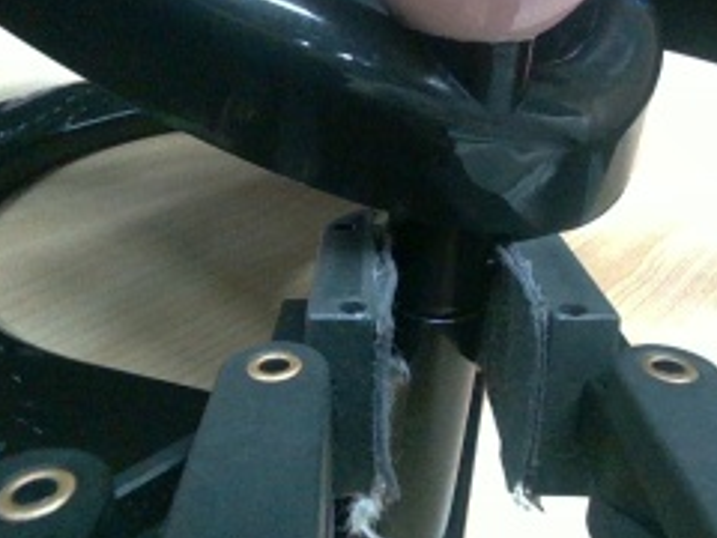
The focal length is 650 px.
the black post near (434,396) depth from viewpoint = 10.2 centimetres
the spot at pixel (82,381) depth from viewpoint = 16.1 centimetres
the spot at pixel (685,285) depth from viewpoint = 23.5 centimetres
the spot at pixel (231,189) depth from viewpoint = 27.7 centimetres
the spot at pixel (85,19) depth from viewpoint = 9.1 centimetres
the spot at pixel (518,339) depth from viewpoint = 8.5 centimetres
